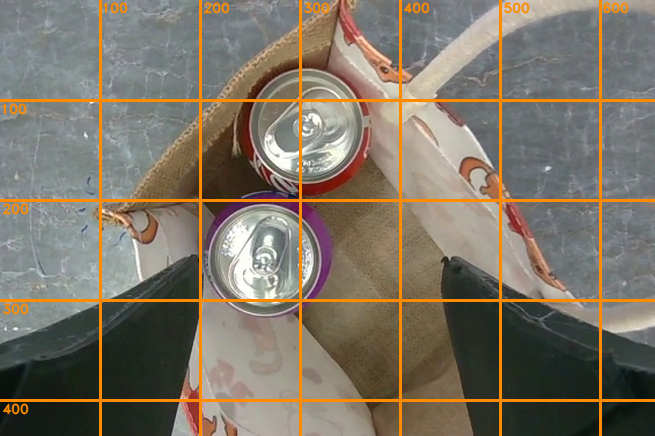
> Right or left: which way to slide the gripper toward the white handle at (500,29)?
right
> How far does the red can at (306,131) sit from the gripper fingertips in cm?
8.6 cm
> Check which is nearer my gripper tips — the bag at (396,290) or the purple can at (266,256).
the purple can
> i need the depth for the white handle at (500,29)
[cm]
13.6 cm
